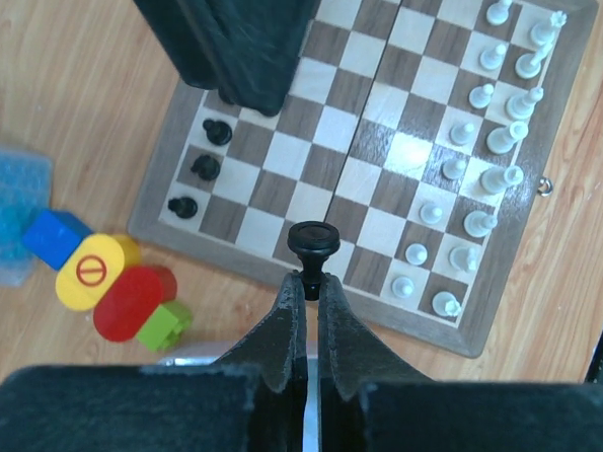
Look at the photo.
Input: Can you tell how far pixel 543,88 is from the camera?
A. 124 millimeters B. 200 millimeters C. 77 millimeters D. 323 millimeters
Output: D.
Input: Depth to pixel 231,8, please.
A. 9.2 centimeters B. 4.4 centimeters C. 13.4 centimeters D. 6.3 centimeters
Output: A.
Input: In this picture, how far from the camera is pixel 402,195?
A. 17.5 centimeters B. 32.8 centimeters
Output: B.
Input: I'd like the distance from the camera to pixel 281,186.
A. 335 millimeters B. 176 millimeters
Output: A.
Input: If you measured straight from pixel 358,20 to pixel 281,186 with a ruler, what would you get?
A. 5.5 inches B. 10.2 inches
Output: A.
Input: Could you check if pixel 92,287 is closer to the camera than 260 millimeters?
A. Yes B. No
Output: B.
